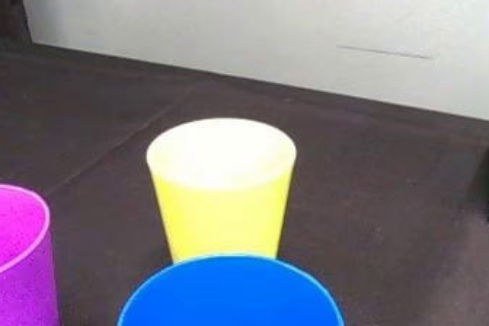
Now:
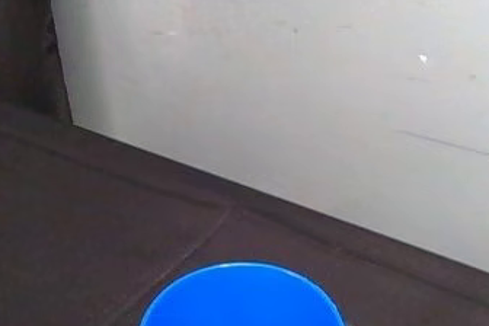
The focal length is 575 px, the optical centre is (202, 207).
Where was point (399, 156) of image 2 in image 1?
[337, 69]
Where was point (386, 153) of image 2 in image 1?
[326, 68]
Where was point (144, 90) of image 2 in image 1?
[104, 41]
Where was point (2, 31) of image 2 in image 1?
out of view
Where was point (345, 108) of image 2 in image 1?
[288, 31]
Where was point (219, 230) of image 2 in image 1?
[186, 98]
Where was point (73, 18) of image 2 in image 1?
out of view
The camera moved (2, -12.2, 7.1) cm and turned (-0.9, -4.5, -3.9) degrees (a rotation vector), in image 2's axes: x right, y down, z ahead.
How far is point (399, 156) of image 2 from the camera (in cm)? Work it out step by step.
Match in image 1: (337, 69)
Lens distortion: small
With the camera's turn undone = (337, 69) rotated by (0.9, 4.5, 3.9) degrees = (396, 68)
Disparity in y = 68 − 156 = -88 px
Pixels from centre = 68 − 207 = -139 px
Depth = (focal length × move down − pixels from centre × move ahead) / disparity = (575 × (-12.2) − (-139) × 7.1) / (-88) = (-7015 − (-986.9)) / (-88) = -6028.1 / (-88) = 68.5 cm
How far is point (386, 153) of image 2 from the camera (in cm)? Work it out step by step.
Match in image 1: (326, 68)
Lens distortion: small
With the camera's turn undone = (326, 68) rotated by (0.9, 4.5, 3.9) degrees = (385, 66)
Disparity in y = 66 − 153 = -87 px
Pixels from centre = 66 − 207 = -141 px
Depth = (focal length × move down − pixels from centre × move ahead) / disparity = (575 × (-12.2) − (-141) × 7.1) / (-87) = (-7015 − (-1001.1)) / (-87) = -6013.9 / (-87) = 69.1 cm
